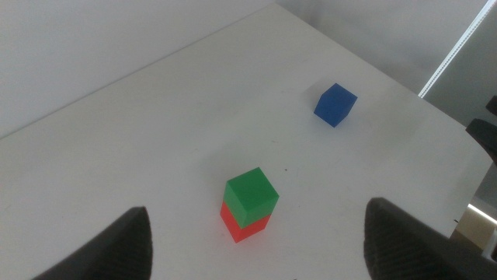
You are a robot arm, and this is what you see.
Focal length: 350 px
Turn the image upside down: which of the green cube near 251,194 or the blue cube near 337,100 would now appear lower? Answer: The blue cube.
Between the green cube near 251,194 and the blue cube near 337,100, which has the smaller pixel column number, counting from the image's left edge: the blue cube near 337,100 or the green cube near 251,194? Answer: The green cube.
After rotating the photo 90 degrees counterclockwise, is the blue cube near 337,100 lower or higher than the green cube near 251,194? Answer: Higher.
Would a stick that only spans the distance from the camera to the blue cube near 337,100 be long enough to touch the green cube near 251,194 from the camera? Answer: Yes.
